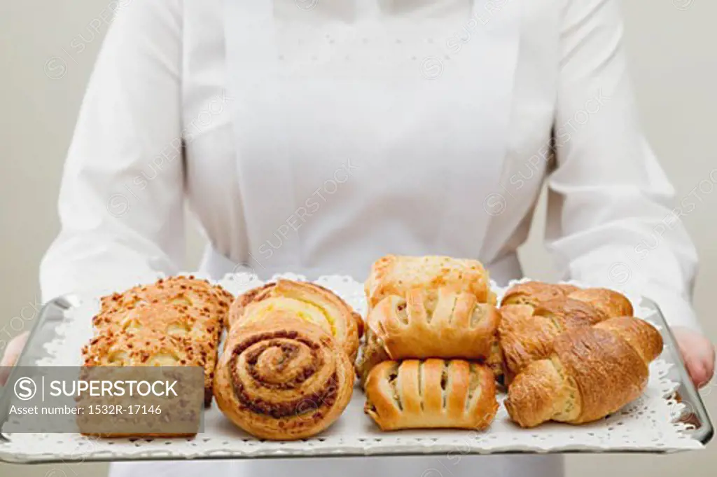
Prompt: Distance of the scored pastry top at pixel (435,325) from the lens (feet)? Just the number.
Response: 3.9

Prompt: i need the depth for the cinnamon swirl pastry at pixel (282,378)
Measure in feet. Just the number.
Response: 3.7

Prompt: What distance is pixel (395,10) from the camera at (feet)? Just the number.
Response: 5.1

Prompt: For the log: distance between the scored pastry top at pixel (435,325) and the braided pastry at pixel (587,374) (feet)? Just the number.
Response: 0.4

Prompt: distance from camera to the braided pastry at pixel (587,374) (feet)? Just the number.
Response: 3.8

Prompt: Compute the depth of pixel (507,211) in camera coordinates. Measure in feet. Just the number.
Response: 5.1

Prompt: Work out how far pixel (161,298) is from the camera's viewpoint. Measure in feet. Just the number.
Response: 4.0

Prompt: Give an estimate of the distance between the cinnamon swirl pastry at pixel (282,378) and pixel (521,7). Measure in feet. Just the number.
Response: 1.8

